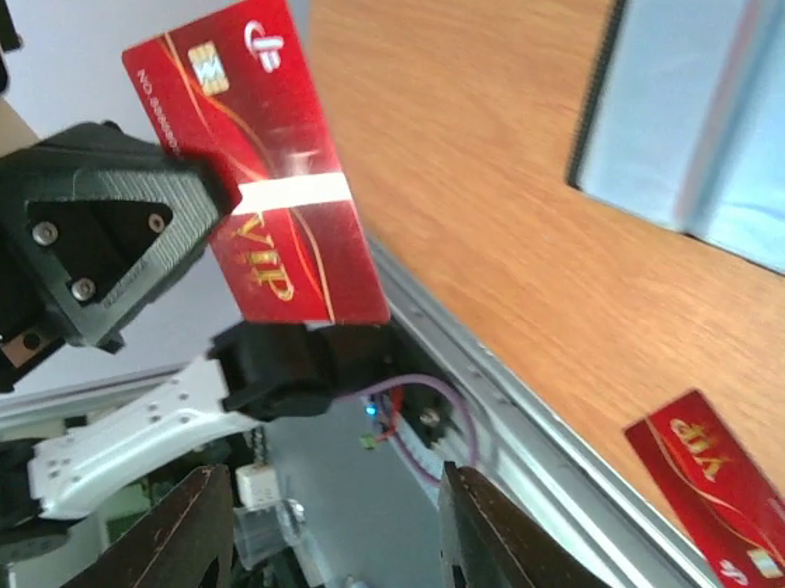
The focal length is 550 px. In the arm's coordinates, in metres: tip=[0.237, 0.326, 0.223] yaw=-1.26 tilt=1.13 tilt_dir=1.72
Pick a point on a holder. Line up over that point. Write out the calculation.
Holder: at (715, 122)
Going straight down, the gripper lands: right of the picture
Offset right in the picture ≈ -0.068 m
Offset up in the picture ≈ 0.063 m
Picture right, in the arm's axes = (cos(yaw), sin(yaw)) = (cos(-1.26), sin(-1.26)) = (0.306, -0.952)
Picture up, in the arm's axes = (-sin(yaw), cos(yaw)) = (0.952, 0.306)
Move = offset right × picture right + offset up × picture up = -0.068 × (0.306, -0.952) + 0.063 × (0.952, 0.306) = (0.039, 0.084) m
Target = tip + move = (0.237, 0.326) + (0.039, 0.084) = (0.276, 0.410) m
Distance to move = √(0.039² + 0.084²) = 0.093 m
Lined up to begin with (within 0.02 m)? 0.093 ≥ 0.02, so no
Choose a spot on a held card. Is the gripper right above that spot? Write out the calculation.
Held card: at (259, 163)
Going straight down, the gripper lands: right of the picture
Offset right in the picture ≈ -0.065 m
Offset up in the picture ≈ 0.051 m
Picture right, in the arm's axes = (cos(yaw), sin(yaw)) = (cos(-1.26), sin(-1.26)) = (0.306, -0.952)
Picture up, in the arm's axes = (-sin(yaw), cos(yaw)) = (0.952, 0.306)
Move = offset right × picture right + offset up × picture up = -0.065 × (0.306, -0.952) + 0.051 × (0.952, 0.306) = (0.029, 0.077) m
Target = tip + move = (0.237, 0.326) + (0.029, 0.077) = (0.266, 0.403) m
Distance to move = √(0.029² + 0.077²) = 0.082 m
Lined up (within 0.02 m)? 0.082 ≥ 0.02, so no
